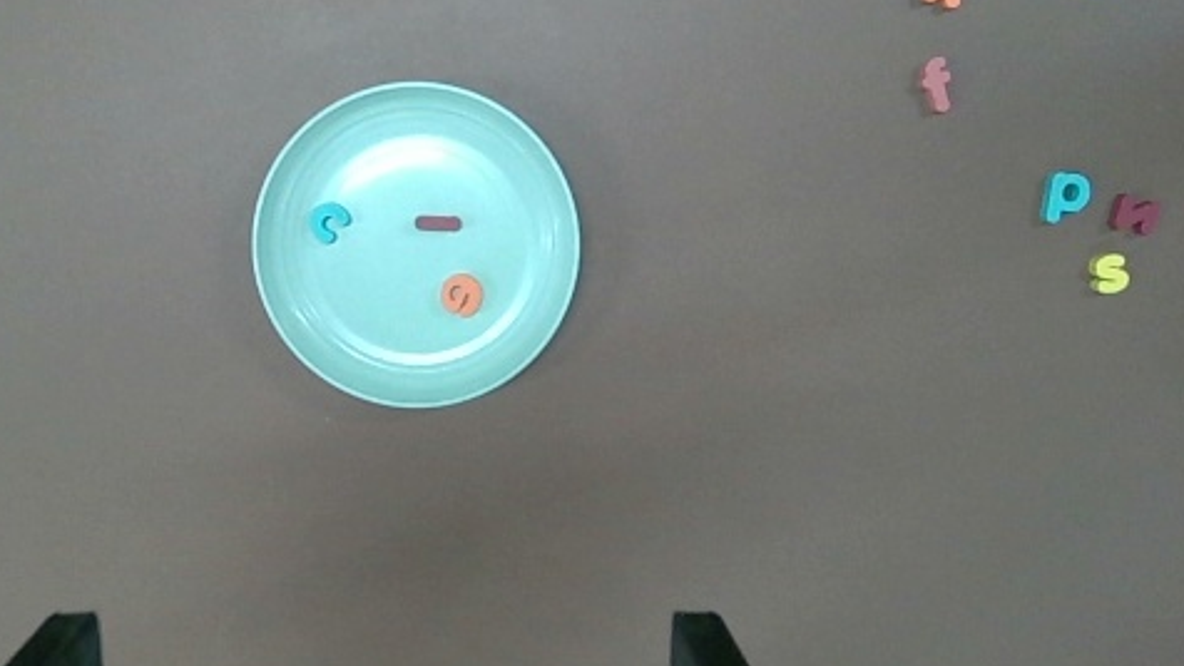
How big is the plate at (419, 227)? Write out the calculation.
Real size ≈ 19.7 cm
Edges: (252, 244), (578, 244)
Size in the image = 578 − 252 = 326 px
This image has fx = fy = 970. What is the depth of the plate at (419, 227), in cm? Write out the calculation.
Distance from the camera = focal length × real size ÷ size in the image = 970 × 19.7 ÷ 326 = 58.6 cm
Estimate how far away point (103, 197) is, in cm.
60.4
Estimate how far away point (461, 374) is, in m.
0.60
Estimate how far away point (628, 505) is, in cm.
61.9
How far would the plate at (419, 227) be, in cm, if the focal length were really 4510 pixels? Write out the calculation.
Distance from the camera = focal length × real size ÷ size in the image = 4510 × 19.7 ÷ 326 = 272.5 cm
